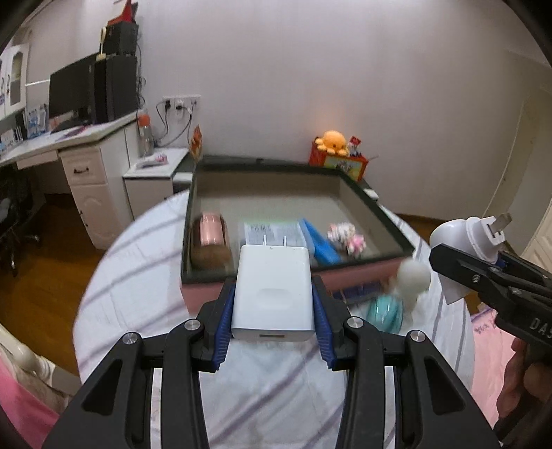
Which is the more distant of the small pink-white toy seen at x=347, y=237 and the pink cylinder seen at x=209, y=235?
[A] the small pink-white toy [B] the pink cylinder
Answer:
A
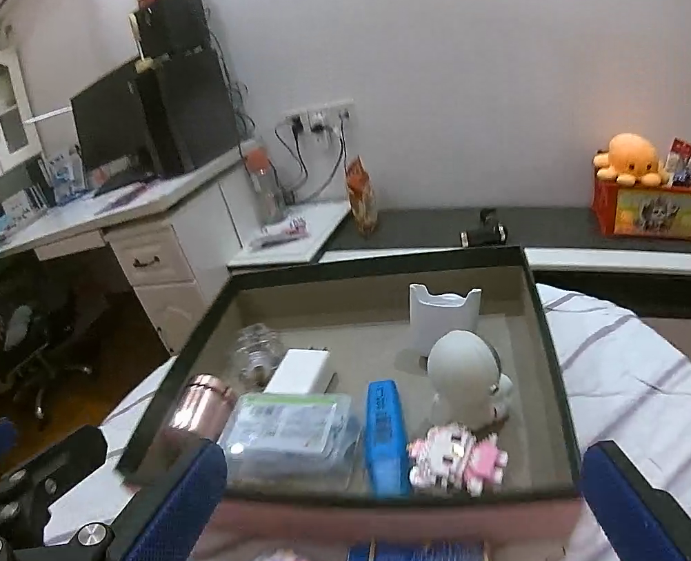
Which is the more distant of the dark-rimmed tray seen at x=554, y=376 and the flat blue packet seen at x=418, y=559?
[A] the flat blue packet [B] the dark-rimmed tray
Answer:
B
